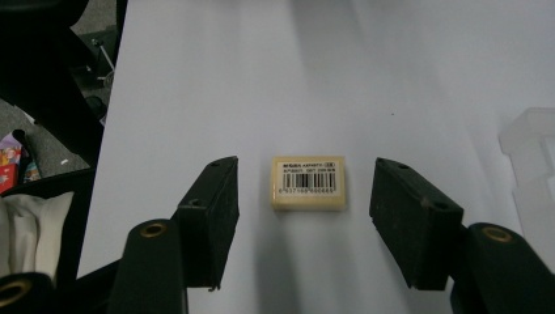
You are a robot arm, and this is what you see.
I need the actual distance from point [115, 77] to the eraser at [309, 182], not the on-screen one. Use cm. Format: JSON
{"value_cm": 14.6}
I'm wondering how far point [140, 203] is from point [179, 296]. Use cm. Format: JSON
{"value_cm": 10.8}
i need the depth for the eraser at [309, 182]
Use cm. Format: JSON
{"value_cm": 12.4}
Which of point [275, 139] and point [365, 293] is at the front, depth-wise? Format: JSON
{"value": "point [365, 293]"}
